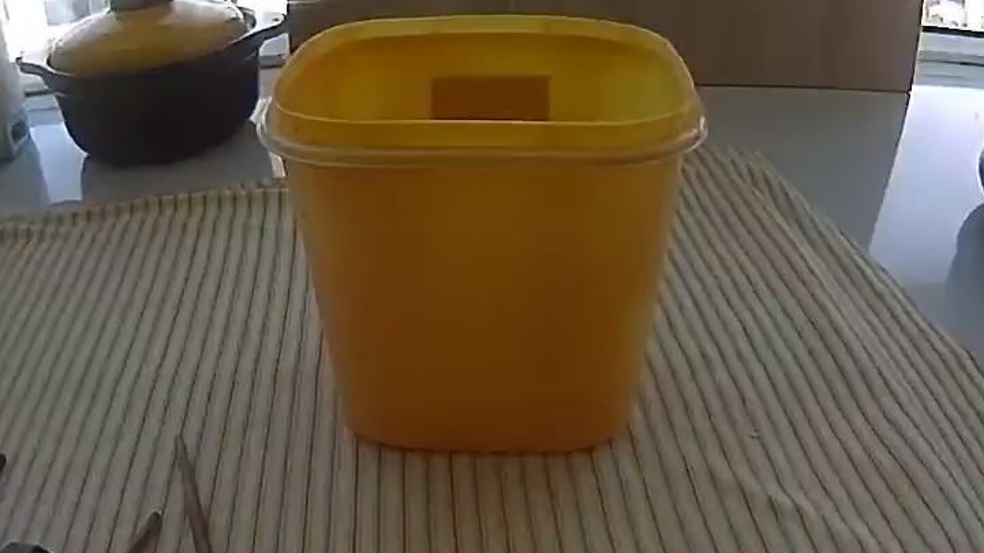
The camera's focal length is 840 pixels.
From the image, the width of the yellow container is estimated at 12.0 cm.
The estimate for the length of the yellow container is 17.3 cm.
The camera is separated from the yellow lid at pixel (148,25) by 53.8 cm.
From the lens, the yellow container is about 24.2 cm away.
